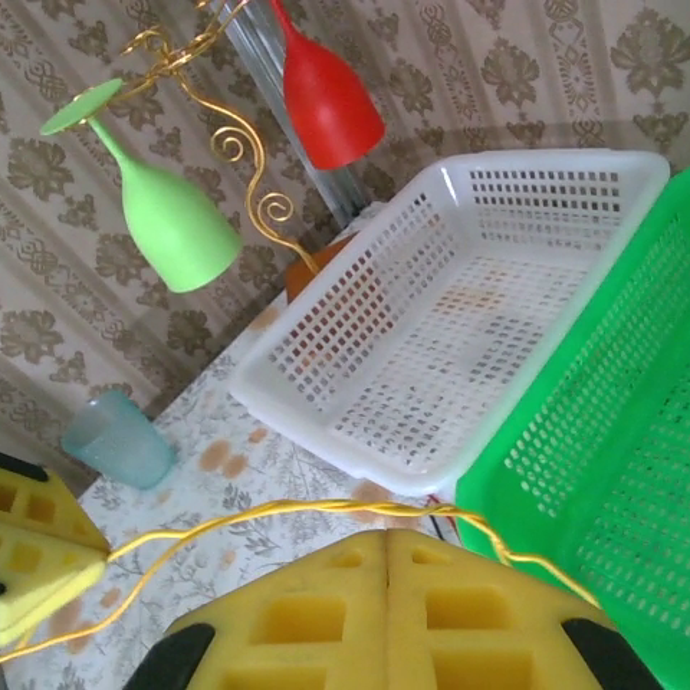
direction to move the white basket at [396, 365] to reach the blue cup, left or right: left
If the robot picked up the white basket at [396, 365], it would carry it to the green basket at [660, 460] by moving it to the right in the frame.
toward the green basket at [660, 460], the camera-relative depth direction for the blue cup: closer
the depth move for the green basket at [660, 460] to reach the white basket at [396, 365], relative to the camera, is farther
